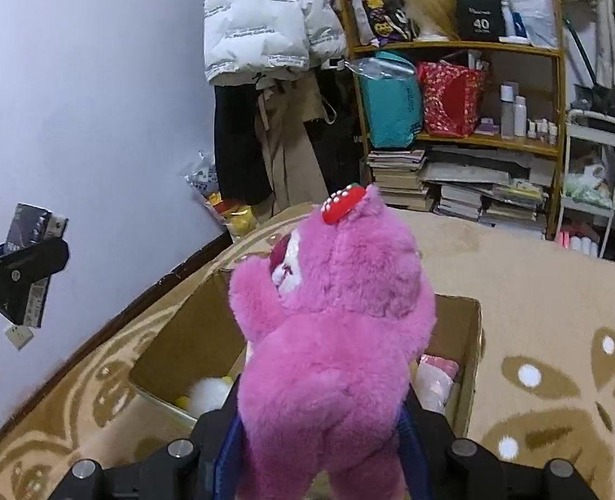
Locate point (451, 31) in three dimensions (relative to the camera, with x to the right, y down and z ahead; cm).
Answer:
(44.1, -72.4, 85.4)

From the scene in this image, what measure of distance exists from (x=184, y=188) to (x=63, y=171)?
50.3 cm

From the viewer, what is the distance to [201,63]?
1.183 meters

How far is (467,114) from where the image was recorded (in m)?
0.938

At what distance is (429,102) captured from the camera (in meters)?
0.981

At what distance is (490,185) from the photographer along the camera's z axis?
1.029m

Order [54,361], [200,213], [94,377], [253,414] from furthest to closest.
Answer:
[200,213], [54,361], [94,377], [253,414]

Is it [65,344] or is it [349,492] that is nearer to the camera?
[349,492]

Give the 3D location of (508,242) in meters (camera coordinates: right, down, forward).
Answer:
(0.312, -0.021, 0.465)

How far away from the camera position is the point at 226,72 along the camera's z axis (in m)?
0.821

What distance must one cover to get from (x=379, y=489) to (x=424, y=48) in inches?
45.65

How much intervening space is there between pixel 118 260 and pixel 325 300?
124.3cm

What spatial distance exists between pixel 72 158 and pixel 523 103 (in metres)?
1.486

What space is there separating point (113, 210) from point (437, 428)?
1251mm

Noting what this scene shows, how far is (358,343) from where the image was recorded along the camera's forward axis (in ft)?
0.295

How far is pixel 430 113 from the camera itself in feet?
3.278

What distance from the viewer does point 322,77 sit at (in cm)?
116.7

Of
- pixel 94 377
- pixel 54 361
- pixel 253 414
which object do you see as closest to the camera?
pixel 253 414

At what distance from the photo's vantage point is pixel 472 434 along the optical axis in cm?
23.6

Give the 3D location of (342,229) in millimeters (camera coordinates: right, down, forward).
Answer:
(10, -6, 100)

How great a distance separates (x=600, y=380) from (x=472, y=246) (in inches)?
10.96

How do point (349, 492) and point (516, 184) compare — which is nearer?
point (349, 492)

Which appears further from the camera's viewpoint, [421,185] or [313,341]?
[421,185]
